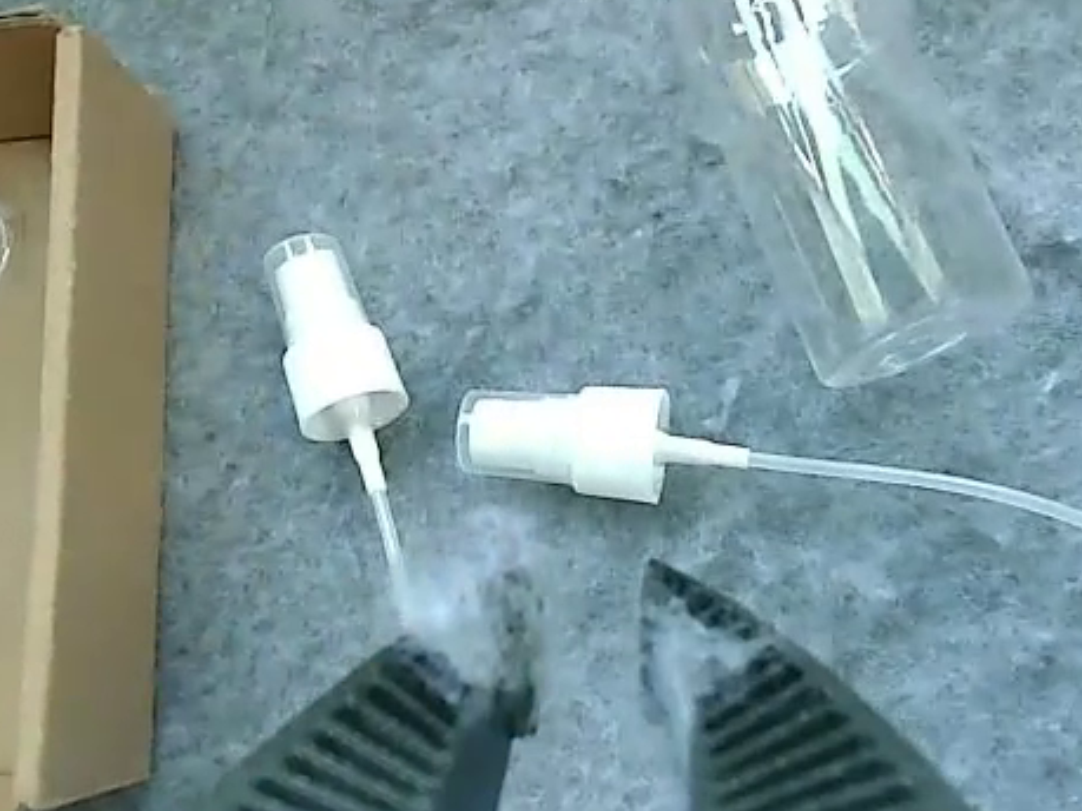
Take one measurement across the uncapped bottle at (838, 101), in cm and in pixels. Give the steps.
Physical size ≈ 4.5 cm
Edges: (723, 156), (917, 64)
Apparent size = √((917 − 723)² + (156 − 64)²) = 215 px
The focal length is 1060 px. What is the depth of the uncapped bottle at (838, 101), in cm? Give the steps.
Depth = focal length × physical size / apparent size = 1060 × 4.5 / 215 = 22.2 cm
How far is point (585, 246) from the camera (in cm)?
23.2
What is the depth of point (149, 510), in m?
0.226
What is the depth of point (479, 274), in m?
0.234
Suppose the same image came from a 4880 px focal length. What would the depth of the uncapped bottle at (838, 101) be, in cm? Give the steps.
Depth = focal length × physical size / apparent size = 4880 × 4.5 / 215 = 102.1 cm
